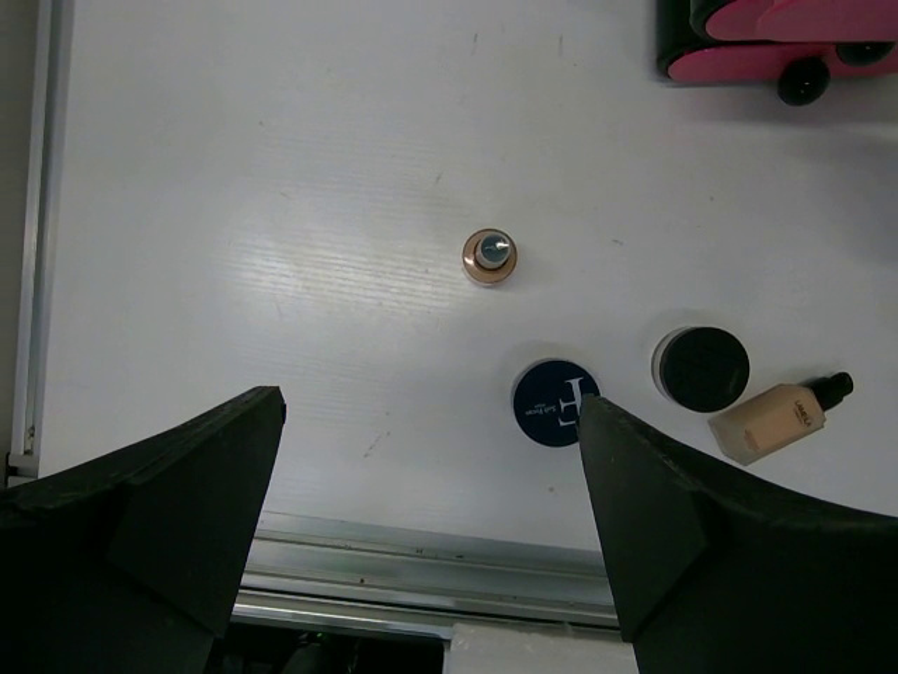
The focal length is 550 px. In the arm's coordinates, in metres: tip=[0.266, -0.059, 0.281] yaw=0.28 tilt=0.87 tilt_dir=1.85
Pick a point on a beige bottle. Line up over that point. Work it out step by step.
Beige bottle: at (768, 421)
Where the gripper would land: (439, 359)
Offset right in the image ~ 0.234 m
Offset up in the image ~ -0.040 m
Image right, in the arm's axes = (cos(yaw), sin(yaw)) = (cos(0.28), sin(0.28)) = (0.961, 0.276)
Image up, in the arm's axes = (-sin(yaw), cos(yaw)) = (-0.276, 0.961)
Move = offset right * image right + offset up * image up = 0.234 * (0.961, 0.276) + (-0.040) * (-0.276, 0.961) = (0.236, 0.026) m
New position = tip + move = (0.266, -0.059) + (0.236, 0.026) = (0.502, -0.033) m
Length of the move = sqrt(0.236**2 + 0.026**2) = 0.237 m
Lined up before moving (within 0.02 m)? 0.237 >= 0.02, so no
